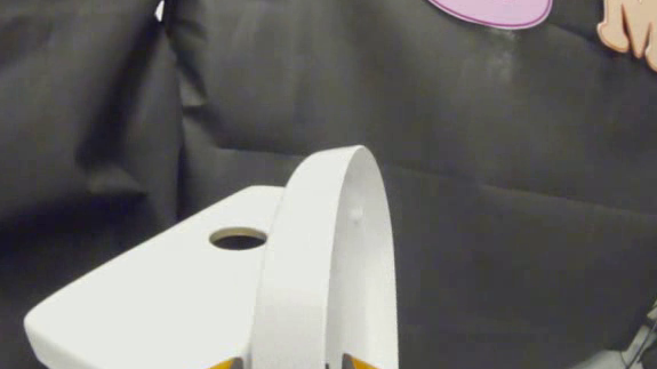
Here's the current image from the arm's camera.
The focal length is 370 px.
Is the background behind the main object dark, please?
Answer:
Yes, the background is dark.
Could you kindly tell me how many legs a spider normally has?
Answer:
A spider normally has eight legs.
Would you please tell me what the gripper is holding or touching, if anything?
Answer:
The gripper's tips seem to be on either side of the white object's curved panel, though it's unclear whether they are touching it.
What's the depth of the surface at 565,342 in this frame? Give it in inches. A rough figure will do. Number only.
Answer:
30
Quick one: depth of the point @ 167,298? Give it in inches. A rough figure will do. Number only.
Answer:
7
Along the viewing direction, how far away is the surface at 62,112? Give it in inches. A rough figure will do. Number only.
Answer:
10
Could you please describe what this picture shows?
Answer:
A smooth white object with a curved, upright panel and a flat part with an oval hole stands in front of a wrinkled dark covering, with parts of a pink shape and a tan shape at the top.
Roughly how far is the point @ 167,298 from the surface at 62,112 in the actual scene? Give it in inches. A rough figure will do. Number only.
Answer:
9
